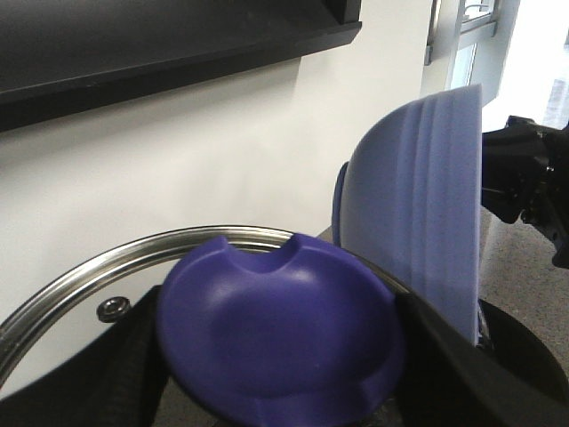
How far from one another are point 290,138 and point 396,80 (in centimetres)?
28.8

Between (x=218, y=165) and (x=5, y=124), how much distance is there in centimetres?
24.2

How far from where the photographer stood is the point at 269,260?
10.8cm

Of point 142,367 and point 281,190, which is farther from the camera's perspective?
point 281,190

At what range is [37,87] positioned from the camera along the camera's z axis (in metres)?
0.24

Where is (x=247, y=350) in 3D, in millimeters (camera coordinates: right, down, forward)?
(-8, 33, 93)

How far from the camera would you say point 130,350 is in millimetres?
81

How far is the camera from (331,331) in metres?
0.10

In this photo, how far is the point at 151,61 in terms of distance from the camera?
0.962 feet

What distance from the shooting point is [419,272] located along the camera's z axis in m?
0.20

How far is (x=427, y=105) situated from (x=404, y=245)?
70 millimetres

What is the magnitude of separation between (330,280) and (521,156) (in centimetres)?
23.3

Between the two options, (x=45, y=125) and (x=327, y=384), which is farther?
(x=45, y=125)

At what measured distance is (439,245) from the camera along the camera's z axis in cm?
19.2

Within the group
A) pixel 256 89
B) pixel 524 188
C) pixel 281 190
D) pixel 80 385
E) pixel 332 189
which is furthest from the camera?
pixel 332 189

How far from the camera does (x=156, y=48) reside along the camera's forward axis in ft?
0.98

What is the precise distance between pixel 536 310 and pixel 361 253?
41.6cm

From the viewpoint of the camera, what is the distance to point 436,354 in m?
0.08

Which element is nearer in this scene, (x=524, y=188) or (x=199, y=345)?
(x=199, y=345)

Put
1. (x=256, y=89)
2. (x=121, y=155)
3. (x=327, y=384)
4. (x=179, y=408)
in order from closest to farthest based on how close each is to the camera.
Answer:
(x=327, y=384) → (x=179, y=408) → (x=121, y=155) → (x=256, y=89)

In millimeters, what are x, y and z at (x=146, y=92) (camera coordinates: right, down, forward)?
(-95, -70, 300)

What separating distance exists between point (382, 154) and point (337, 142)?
44.3 cm

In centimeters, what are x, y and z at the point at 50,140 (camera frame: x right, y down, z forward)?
(-16.8, -4.0, 31.6)
